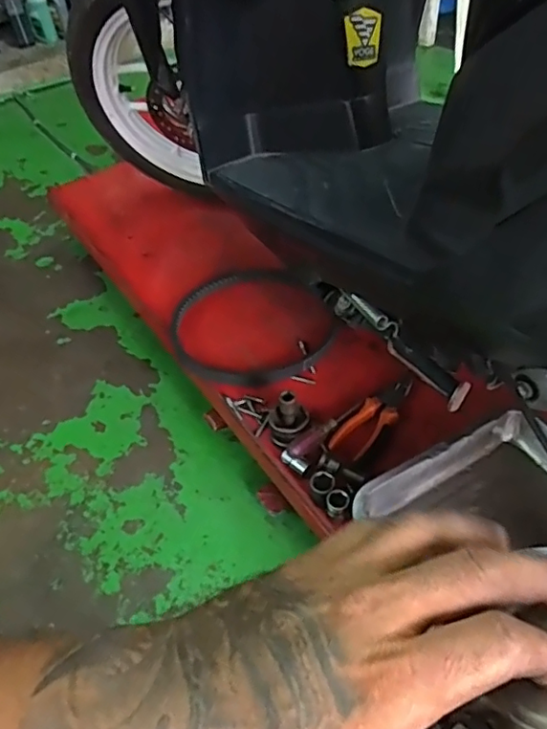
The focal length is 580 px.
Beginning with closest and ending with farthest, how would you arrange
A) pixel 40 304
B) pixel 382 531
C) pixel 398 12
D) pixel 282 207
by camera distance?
pixel 382 531 < pixel 282 207 < pixel 398 12 < pixel 40 304

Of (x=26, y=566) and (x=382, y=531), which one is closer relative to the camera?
(x=382, y=531)

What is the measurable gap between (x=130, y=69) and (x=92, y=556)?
2.669ft

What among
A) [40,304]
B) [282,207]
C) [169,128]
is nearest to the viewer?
[282,207]

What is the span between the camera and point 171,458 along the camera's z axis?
0.946 m

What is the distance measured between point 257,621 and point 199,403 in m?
0.816

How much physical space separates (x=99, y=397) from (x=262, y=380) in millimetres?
361

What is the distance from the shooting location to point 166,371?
1.096 meters

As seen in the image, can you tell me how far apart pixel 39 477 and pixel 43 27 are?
1.918 m

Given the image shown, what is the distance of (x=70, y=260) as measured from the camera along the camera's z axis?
1.352 metres

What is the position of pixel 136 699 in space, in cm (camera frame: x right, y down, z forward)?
(-4.6, 11.3, 19.5)

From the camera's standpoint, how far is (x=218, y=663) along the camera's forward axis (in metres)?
0.199

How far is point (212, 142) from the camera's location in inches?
29.77

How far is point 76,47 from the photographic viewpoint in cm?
96.2

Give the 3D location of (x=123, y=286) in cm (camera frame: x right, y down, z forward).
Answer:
(-29.7, -15.5, 115.3)

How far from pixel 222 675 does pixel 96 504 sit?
74.9 centimetres

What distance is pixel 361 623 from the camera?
0.647 ft

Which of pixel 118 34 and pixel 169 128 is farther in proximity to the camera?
pixel 169 128

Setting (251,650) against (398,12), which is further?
(398,12)

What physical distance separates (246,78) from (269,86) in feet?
0.096

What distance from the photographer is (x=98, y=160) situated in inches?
68.64

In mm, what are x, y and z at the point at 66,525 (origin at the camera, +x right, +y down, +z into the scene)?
(-311, 242, 869)

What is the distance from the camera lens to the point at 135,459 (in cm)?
95.3
